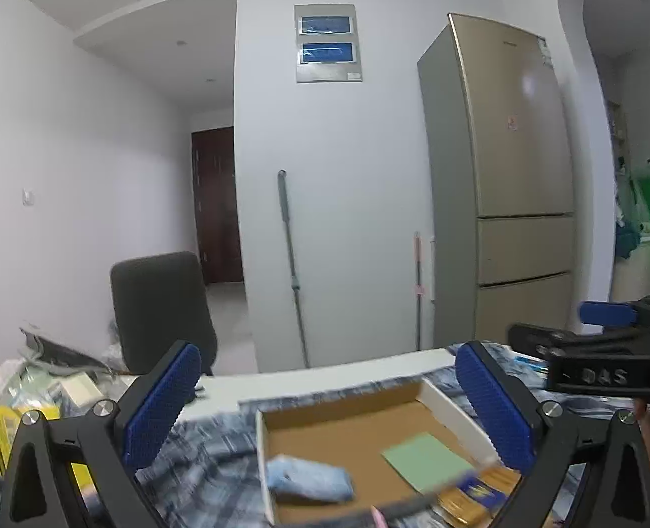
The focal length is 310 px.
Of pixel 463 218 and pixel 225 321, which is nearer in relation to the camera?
pixel 463 218

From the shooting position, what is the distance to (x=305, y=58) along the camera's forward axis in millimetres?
1298

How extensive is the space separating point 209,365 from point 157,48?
2.43 meters

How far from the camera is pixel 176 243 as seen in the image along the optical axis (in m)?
3.35

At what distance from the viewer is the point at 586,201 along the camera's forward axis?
3.550ft

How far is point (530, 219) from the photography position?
97.9 cm

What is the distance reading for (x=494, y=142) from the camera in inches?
36.45

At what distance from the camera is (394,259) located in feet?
4.94

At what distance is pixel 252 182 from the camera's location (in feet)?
4.63

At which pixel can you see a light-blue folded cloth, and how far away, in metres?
(308, 479), 0.263 metres

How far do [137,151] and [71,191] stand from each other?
1058 millimetres

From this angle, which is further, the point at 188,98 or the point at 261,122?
the point at 188,98

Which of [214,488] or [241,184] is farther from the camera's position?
[241,184]

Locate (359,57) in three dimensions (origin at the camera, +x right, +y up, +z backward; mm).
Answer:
(174, 1050, -1305)

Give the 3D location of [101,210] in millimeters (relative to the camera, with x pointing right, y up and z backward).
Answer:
(-1735, 401, -1895)

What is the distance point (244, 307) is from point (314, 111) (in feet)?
8.35

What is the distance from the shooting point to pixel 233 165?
383.2 centimetres

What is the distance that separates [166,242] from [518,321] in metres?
3.29
